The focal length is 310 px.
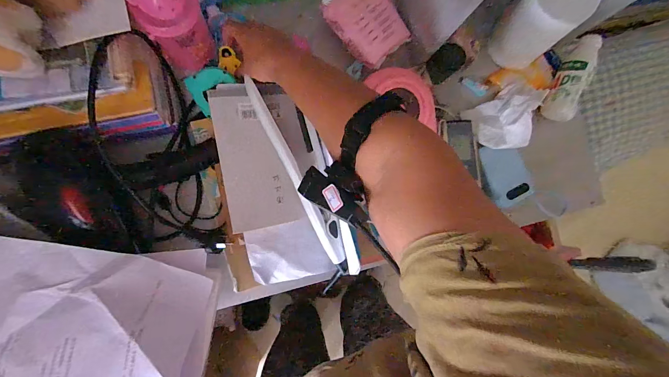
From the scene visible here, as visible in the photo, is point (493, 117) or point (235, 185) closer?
point (235, 185)

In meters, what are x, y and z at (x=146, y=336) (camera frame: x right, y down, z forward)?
(-0.185, 0.145, 0.305)

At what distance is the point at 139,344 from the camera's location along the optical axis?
0.29 m

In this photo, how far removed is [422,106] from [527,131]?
0.17 metres

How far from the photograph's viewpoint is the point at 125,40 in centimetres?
36.2

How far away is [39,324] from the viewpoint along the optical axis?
30.9 cm

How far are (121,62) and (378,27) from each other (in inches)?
13.52

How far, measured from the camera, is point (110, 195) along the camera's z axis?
0.39 meters

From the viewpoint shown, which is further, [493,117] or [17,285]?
[493,117]

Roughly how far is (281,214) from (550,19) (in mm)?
507

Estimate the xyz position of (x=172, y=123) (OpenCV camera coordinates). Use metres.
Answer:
(-0.226, -0.090, 0.432)

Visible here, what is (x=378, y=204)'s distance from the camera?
0.26 m

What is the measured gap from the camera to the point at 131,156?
401 millimetres

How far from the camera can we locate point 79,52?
1.111 ft

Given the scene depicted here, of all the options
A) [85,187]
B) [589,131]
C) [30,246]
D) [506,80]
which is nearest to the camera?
[30,246]

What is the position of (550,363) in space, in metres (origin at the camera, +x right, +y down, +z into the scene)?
(0.089, 0.072, 0.128)

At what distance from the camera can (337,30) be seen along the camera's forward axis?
1.520ft

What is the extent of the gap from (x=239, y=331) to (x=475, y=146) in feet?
2.79

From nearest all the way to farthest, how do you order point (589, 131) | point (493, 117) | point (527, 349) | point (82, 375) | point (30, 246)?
point (527, 349)
point (82, 375)
point (30, 246)
point (493, 117)
point (589, 131)

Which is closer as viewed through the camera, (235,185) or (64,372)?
(64,372)

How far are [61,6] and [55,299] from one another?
0.30 metres

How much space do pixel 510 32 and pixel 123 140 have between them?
619 mm

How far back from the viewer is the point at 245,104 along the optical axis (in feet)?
1.43
